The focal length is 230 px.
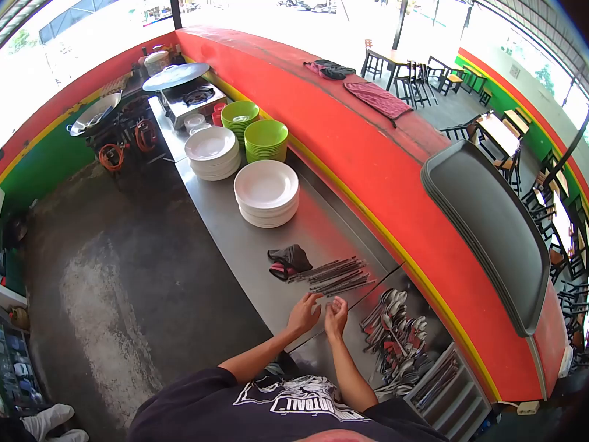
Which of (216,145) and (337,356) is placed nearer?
(337,356)

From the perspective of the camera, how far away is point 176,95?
121.5cm

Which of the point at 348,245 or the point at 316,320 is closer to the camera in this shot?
the point at 316,320

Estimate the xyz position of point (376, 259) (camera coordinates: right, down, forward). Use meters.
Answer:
(0.313, 0.146, 0.807)

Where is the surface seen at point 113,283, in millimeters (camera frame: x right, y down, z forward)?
(-1523, 536, 1397)

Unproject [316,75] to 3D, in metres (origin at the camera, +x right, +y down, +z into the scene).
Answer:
(0.093, -0.545, 0.720)

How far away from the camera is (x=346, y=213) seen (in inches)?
35.43

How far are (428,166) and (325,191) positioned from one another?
54.0 cm

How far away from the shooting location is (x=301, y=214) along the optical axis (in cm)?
91.9

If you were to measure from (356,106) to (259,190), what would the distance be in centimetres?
43.9

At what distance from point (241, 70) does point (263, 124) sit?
1.598 feet

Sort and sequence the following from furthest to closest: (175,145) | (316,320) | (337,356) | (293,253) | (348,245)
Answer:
1. (175,145)
2. (348,245)
3. (293,253)
4. (316,320)
5. (337,356)

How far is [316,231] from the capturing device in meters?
0.878

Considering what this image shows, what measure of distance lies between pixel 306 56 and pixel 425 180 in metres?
0.843

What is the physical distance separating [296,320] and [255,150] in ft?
2.159

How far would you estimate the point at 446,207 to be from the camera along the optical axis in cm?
40.4

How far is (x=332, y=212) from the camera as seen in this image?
91.1cm

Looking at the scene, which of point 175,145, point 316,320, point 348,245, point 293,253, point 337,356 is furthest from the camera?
point 175,145

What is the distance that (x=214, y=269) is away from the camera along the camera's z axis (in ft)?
4.840

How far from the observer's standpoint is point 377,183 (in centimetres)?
68.5

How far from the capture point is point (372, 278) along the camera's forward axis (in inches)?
30.65

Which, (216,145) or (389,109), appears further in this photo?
(216,145)

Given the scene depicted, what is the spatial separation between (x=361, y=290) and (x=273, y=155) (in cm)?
64.5
